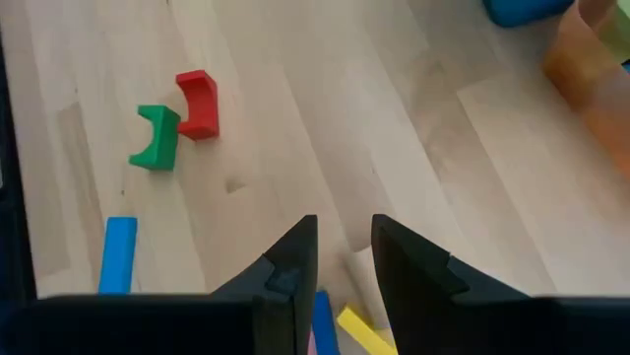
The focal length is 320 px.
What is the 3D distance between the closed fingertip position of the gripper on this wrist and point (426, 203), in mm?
190

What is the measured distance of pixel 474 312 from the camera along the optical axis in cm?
5.2

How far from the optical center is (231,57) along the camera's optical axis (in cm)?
34.1

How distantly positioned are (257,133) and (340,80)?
0.317 ft

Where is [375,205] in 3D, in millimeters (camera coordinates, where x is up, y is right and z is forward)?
(-27, 55, 285)

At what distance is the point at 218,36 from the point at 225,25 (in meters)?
0.016

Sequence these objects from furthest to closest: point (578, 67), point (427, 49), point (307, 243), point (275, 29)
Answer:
point (275, 29), point (427, 49), point (578, 67), point (307, 243)

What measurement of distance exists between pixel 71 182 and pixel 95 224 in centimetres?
5.9

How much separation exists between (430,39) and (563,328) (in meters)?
0.316

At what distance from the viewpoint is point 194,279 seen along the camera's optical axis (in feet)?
0.997

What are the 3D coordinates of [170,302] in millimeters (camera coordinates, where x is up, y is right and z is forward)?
(-14, -16, 35)

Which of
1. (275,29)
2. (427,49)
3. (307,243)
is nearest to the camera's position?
(307,243)

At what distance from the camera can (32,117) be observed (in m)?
0.377

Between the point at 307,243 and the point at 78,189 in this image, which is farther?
the point at 78,189

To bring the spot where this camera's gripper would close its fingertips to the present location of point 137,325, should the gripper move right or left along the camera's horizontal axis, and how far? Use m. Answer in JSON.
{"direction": "left", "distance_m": 0.031}

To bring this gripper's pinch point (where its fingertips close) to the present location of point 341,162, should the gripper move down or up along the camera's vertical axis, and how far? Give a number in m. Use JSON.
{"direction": "up", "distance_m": 0.031}

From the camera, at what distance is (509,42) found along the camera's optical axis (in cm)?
29.0

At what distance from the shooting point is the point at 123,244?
1.020ft

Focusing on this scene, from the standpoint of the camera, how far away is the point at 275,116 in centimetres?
31.9

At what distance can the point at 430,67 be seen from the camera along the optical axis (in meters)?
0.299

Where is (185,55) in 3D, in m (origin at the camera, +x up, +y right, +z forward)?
(0.132, -0.142, 0.352)

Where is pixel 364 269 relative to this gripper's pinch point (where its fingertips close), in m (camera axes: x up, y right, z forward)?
(-0.063, 0.033, 0.168)

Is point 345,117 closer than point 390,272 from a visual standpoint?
No

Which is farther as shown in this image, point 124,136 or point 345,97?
point 124,136

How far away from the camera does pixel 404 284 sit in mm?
83

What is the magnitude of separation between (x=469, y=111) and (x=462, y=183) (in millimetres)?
66

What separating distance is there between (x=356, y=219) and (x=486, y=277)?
0.732ft
